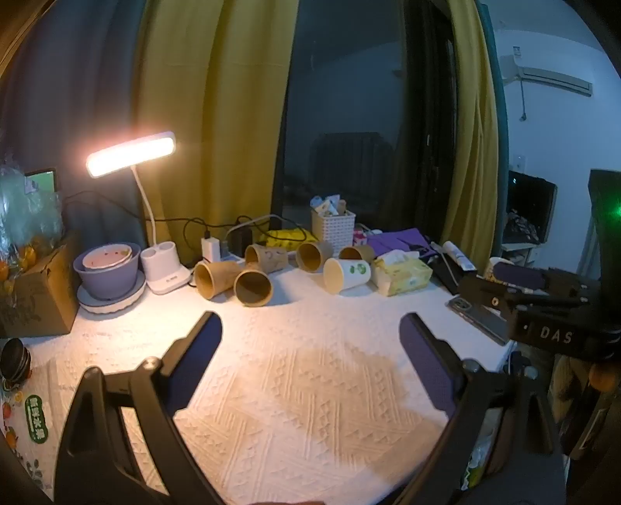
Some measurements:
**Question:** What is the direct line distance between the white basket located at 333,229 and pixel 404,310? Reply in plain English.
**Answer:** Looks like 28.9 cm.

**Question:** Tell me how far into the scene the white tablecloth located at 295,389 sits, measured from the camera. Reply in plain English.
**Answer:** It's about 26.9 cm away.

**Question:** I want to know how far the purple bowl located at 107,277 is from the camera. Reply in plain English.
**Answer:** Maybe 32.0 cm.

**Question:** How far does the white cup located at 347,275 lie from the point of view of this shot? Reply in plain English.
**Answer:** 46.4 cm, roughly.

